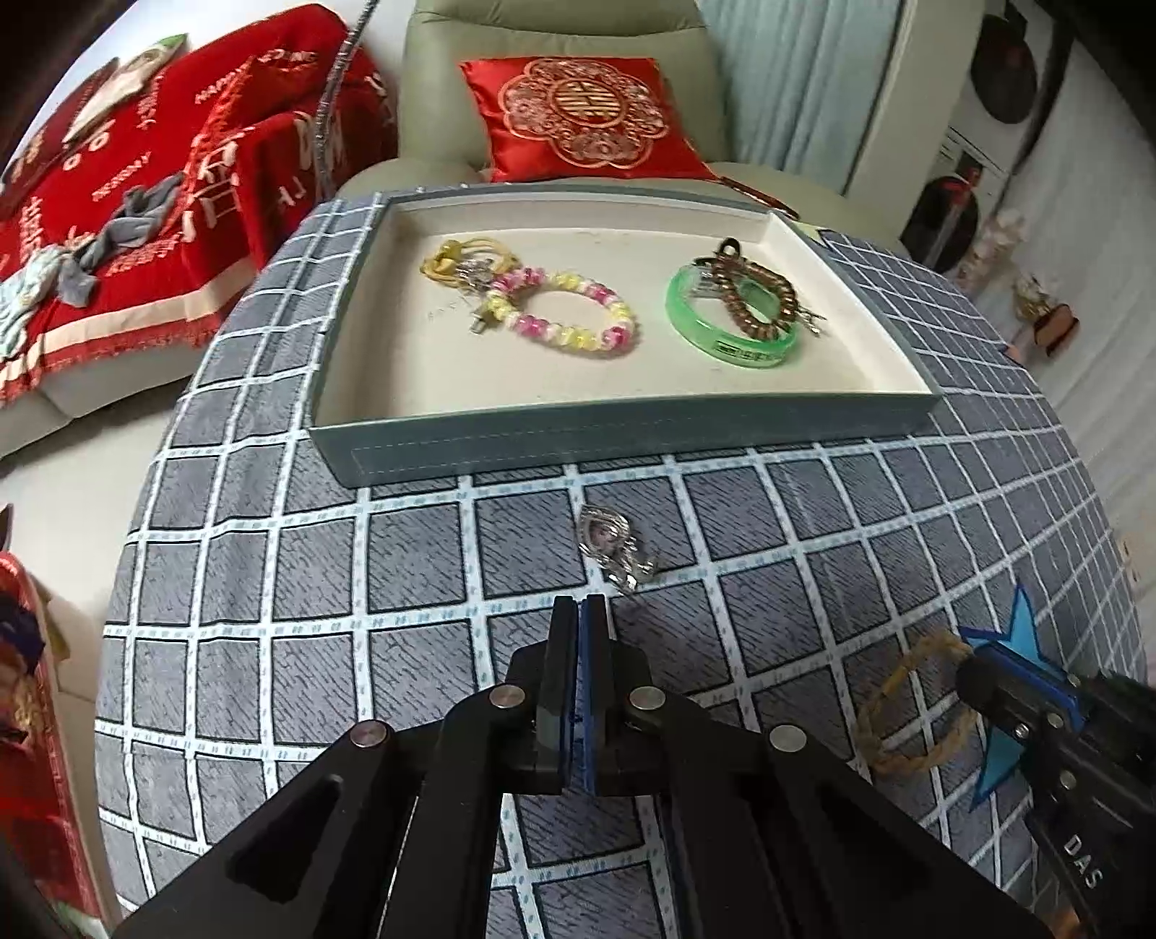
Q1. Need to know the nearer one: the silver pendant at (x=607, y=539) or the red cushion at (x=555, y=118).
A1. The silver pendant.

Q2. Roughly how long would you say the silver pendant at (x=607, y=539) is? A rough figure will do.
A2. 0.03 metres.

Q3. Distance from the red cushion at (x=555, y=118) to the silver pendant at (x=607, y=539)? A rough figure will do.
A3. 0.78 metres.

